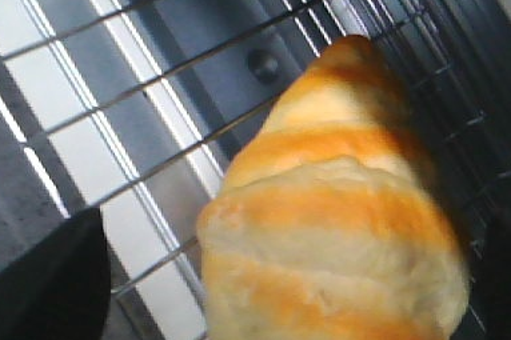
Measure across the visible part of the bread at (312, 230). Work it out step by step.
Real size ~ 6.6 cm
Opposite edges: (200, 242), (444, 217)
Size in the image = sqrt((444 - 200)**2 + (242 - 217)**2) = 245 px
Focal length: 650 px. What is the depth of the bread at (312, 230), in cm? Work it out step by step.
Distance = focal length * real size / size in the image = 650 * 6.6 / 245 = 17.5 cm
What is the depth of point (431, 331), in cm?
16.5
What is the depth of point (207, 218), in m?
0.180
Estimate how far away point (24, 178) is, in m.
0.239
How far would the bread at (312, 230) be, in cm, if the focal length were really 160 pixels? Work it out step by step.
Distance = focal length * real size / size in the image = 160 * 6.6 / 245 = 4.3 cm
